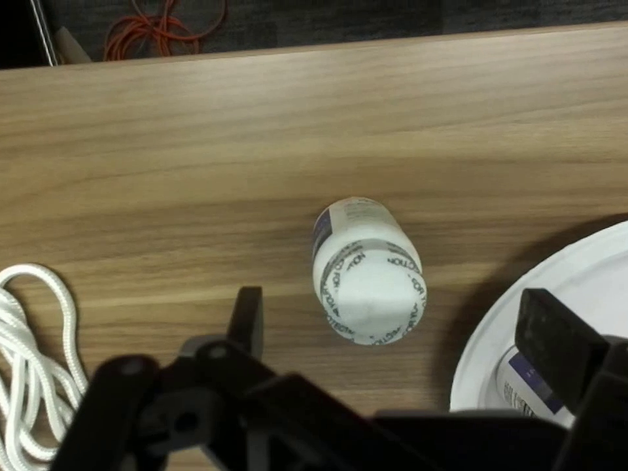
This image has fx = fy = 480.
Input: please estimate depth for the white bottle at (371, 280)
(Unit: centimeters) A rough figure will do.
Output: about 18 centimeters
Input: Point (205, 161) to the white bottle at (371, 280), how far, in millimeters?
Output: about 120 millimeters
